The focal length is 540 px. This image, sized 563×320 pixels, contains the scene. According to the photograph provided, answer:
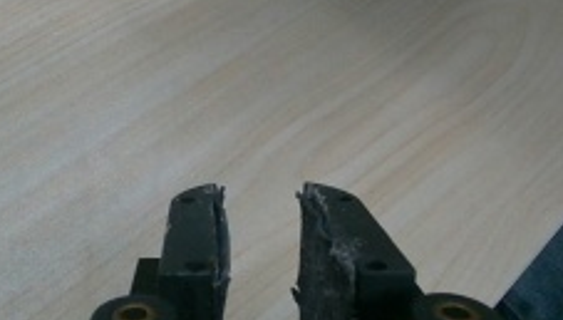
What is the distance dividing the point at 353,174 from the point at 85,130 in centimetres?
8.2

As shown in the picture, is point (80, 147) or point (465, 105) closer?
point (80, 147)

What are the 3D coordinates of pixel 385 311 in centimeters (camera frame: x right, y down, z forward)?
(1.4, 2.1, 7.6)

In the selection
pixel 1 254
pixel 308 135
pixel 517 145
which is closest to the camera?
pixel 1 254

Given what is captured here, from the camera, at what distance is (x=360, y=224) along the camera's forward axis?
0.288ft

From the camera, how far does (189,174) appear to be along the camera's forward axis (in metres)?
0.155

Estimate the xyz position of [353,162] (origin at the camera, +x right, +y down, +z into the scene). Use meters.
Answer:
(0.022, 0.001, 0.174)

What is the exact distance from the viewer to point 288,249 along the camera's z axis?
0.154m

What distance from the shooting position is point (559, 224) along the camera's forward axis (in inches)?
7.32

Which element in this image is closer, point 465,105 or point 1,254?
point 1,254

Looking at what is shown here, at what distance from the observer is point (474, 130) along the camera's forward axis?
19.3 centimetres

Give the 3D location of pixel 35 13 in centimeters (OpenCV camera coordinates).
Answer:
(-7.6, -4.6, 16.2)

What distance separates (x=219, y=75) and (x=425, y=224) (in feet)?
0.260

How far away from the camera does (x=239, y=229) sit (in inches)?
5.99

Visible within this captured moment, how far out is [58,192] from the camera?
5.54 inches

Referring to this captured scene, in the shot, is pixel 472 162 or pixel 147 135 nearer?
pixel 147 135

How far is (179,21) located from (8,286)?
0.323 ft

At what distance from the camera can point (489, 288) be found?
168 millimetres

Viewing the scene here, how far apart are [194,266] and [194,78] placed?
4.07 inches

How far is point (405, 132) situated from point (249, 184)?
58 mm

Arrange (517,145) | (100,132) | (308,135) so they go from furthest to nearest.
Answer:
(517,145) > (308,135) > (100,132)

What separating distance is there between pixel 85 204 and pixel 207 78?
5.6 cm

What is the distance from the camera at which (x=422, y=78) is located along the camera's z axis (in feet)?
0.646
